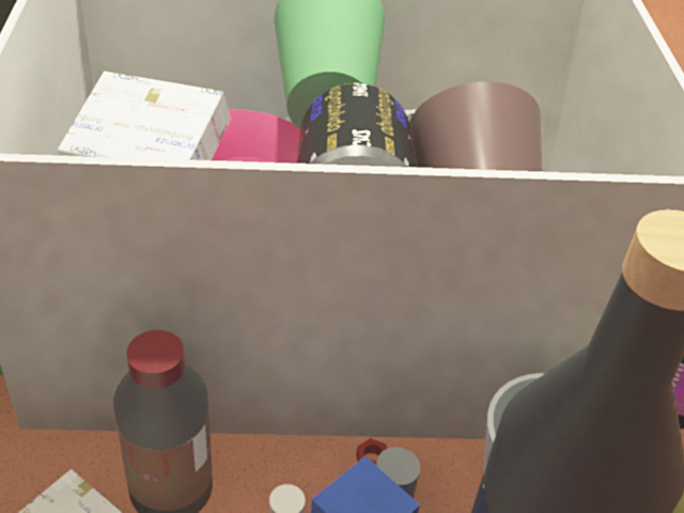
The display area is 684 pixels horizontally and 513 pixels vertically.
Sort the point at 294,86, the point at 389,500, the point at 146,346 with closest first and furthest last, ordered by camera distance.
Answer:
the point at 146,346 < the point at 389,500 < the point at 294,86

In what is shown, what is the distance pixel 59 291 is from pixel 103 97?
135mm

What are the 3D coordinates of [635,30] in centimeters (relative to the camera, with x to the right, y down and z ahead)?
(19.2, -14.8, 58.6)

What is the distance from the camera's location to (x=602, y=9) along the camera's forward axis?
64.8 cm

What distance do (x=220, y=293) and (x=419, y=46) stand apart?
32.7 centimetres

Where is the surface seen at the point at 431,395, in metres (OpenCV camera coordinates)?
(0.056, 0.088, 0.559)

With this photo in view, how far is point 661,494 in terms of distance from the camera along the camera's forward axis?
33.9 centimetres

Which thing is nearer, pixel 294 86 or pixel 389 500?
pixel 389 500

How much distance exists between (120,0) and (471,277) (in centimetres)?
37.8

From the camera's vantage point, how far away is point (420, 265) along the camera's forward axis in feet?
1.577

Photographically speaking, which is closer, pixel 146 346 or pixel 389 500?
pixel 146 346

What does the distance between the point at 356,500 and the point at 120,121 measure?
26.7cm

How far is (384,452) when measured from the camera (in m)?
0.545

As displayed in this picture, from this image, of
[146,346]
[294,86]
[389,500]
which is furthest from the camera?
[294,86]

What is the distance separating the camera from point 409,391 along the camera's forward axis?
555 millimetres

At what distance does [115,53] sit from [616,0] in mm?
387

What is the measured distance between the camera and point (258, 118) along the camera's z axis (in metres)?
0.621

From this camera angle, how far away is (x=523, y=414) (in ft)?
1.172

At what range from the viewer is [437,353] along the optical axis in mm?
531

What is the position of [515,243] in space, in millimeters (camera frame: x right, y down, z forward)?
(92, -7, 471)

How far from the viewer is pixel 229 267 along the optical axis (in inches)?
18.80

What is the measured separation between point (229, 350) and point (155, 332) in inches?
2.53
